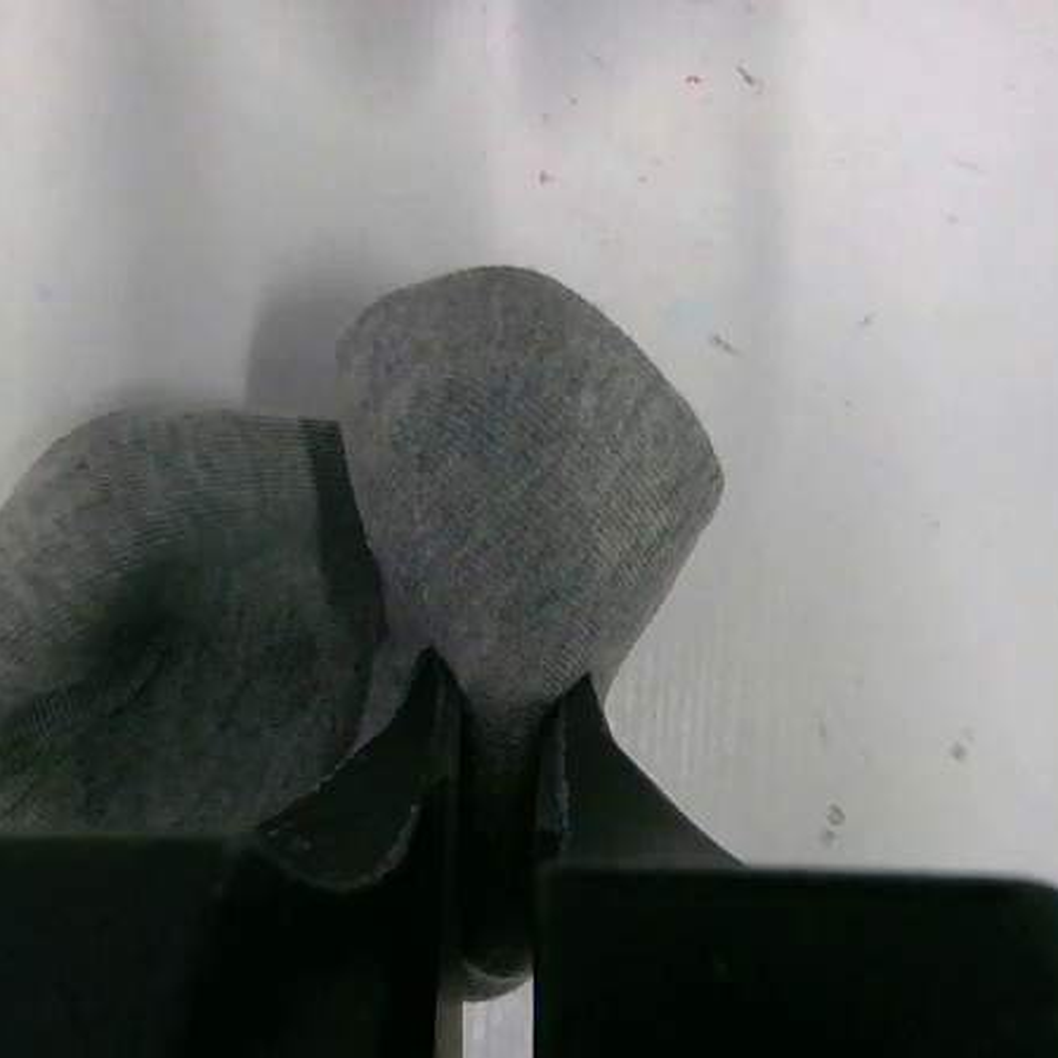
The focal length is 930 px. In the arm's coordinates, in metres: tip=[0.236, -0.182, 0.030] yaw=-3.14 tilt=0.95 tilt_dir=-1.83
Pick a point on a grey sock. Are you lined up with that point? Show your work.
Grey sock: at (161, 631)
Going straight down, the gripper lands at: (480, 670)
Offset right in the picture ≈ -0.055 m
Offset up in the picture ≈ 0.008 m
Picture right, in the arm's axes = (cos(yaw), sin(yaw)) = (cos(-3.14), sin(-3.14)) = (-1.000, -0.002)
Picture up, in the arm's axes = (-sin(yaw), cos(yaw)) = (0.002, -1.000)
Move = offset right · picture right + offset up · picture up = -0.055 · (-1.000, -0.002) + 0.008 · (0.002, -1.000) = (0.055, -0.008) m
Goal = tip + move = (0.236, -0.182) + (0.055, -0.008) = (0.291, -0.190) m
Length of the move = √(0.055² + (-0.008)²) = 0.056 m
Lined up (within 0.02 m)? 0.056 ≥ 0.02, so no
